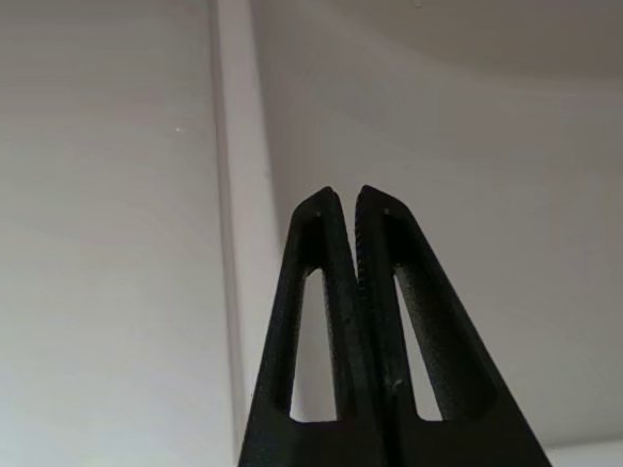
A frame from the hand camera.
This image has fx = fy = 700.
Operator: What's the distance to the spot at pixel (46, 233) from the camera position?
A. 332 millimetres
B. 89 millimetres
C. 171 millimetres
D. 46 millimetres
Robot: A
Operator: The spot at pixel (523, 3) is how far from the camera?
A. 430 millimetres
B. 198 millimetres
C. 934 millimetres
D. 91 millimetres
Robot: A
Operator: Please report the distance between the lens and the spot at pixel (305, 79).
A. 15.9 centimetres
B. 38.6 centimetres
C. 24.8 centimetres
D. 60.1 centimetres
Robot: B
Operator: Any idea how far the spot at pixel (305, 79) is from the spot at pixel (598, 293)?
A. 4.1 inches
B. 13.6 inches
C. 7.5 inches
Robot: C
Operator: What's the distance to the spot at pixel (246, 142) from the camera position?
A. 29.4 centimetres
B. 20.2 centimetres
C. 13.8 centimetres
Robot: A
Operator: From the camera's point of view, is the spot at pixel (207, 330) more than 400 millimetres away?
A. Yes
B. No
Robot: B
